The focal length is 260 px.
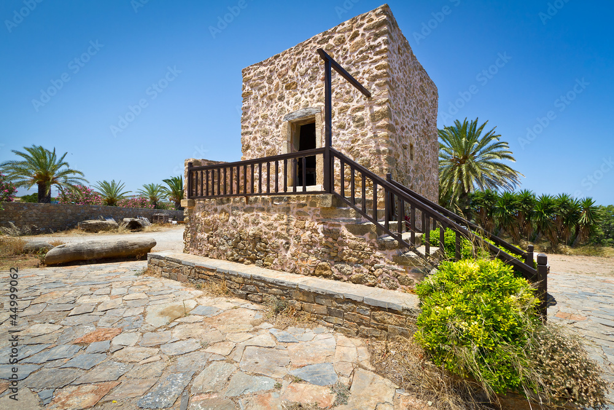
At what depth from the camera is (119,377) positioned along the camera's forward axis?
2490 millimetres

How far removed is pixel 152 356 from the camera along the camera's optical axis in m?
2.84

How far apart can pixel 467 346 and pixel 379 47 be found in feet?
18.9

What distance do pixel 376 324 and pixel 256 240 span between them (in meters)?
2.83

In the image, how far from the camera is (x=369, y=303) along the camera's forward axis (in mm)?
3195

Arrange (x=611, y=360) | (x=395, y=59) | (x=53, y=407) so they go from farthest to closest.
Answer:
(x=395, y=59) > (x=611, y=360) > (x=53, y=407)

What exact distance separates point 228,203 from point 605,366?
5.80 meters

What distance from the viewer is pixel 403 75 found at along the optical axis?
21.2 feet

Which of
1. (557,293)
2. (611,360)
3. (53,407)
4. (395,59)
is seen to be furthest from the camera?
(395,59)

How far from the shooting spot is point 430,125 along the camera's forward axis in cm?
838

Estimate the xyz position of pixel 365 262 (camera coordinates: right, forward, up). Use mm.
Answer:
(855, 3887, -850)

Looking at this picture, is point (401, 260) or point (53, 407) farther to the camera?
point (401, 260)

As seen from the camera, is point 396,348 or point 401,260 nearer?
point 396,348

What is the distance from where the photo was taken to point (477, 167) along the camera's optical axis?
14633 mm

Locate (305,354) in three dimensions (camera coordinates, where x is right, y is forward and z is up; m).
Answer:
(-0.02, 2.90, -1.65)

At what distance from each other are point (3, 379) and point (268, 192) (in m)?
3.72

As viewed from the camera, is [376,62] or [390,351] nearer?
[390,351]

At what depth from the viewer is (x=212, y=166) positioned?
5.92m

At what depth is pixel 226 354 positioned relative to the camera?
2875 mm

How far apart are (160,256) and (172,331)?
3213 millimetres

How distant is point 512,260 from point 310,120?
526 cm

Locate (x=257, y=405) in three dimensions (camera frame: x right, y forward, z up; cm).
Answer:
(-40, 215, -163)

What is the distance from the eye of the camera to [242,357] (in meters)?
2.83
